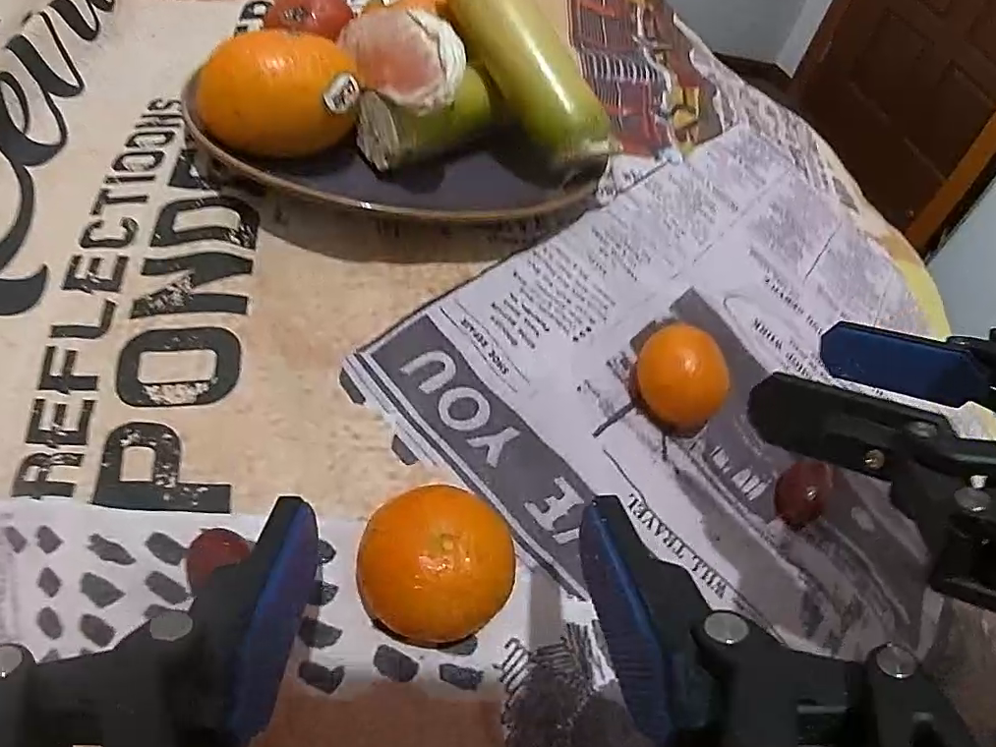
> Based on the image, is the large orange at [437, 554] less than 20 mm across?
No
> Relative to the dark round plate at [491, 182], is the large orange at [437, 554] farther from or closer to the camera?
closer
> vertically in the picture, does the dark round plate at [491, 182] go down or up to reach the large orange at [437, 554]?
down
